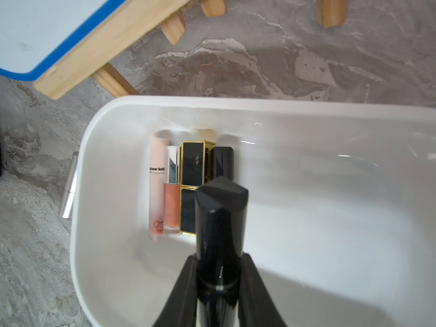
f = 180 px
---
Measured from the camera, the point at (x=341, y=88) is 13.6 cm away.
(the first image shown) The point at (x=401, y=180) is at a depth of 11.4 cm.
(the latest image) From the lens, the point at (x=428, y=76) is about 11.8 cm away.
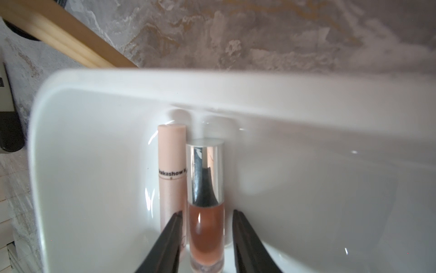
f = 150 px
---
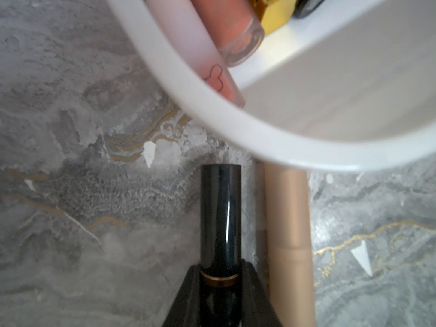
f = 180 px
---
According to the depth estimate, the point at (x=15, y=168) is 9.3 cm from the camera.
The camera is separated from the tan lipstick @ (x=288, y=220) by 8.0 cm.
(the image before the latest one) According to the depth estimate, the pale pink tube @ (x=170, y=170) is 9.4 cm from the camera.
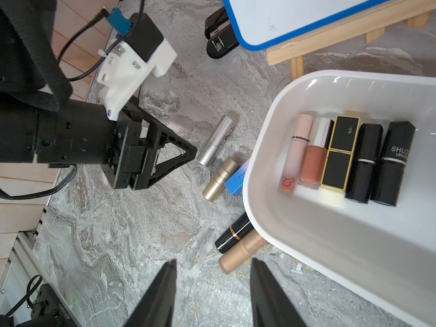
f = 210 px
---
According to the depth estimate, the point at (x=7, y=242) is 55.6 cm from the camera.
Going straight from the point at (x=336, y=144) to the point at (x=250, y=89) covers 14.9 cm.
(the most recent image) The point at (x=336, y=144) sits 21.6 cm from the camera.
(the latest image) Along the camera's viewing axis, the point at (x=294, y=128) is 24.8 cm out.
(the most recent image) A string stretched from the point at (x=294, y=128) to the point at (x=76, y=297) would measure 49.3 cm.
